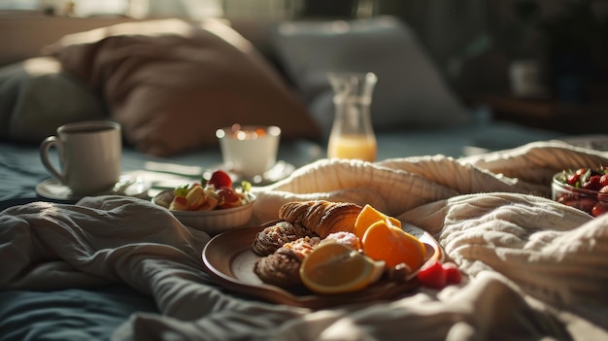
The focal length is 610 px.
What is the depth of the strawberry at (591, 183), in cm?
101.3
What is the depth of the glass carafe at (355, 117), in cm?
150.8
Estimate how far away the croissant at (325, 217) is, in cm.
92.3
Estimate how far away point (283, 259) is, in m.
0.796
